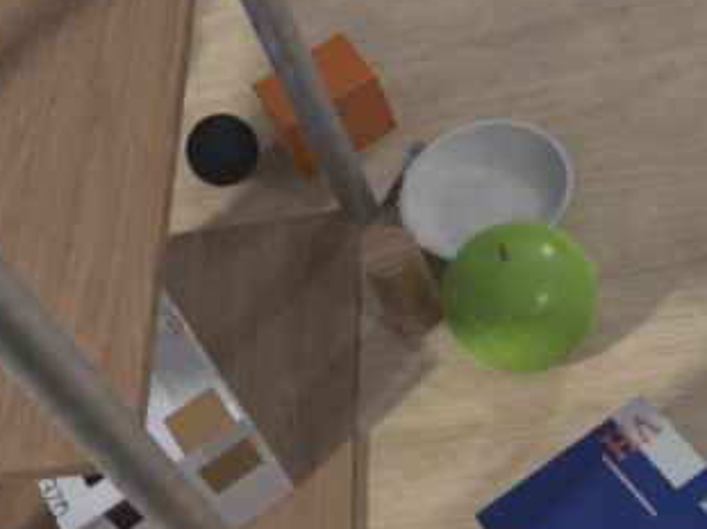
Tell me how far into the scene the ball at pixel (221, 150) sits, measured from the camera.
(A) 22.9 centimeters (B) 12.5 centimeters (C) 41.9 centimeters (D) 77.0 centimeters

D

Compare the depth of the spot at pixel (480, 28) and the spot at pixel (46, 10); which is closer to the camera?
(A) the spot at pixel (46, 10) (B) the spot at pixel (480, 28)

A

closer one? the spot at pixel (223, 91) / the spot at pixel (333, 309)
(A) the spot at pixel (223, 91) (B) the spot at pixel (333, 309)

B

Estimate the distance that separates the ball at pixel (221, 150) and the bowl at pixel (483, 182).
(A) 27.6 centimeters (B) 19.6 centimeters (C) 9.8 centimeters (D) 13.8 centimeters

D

Estimate how far from the lens the spot at pixel (523, 153) is.
(A) 107.8 centimeters (B) 74.8 centimeters (C) 51.9 centimeters (D) 36.0 centimeters

B

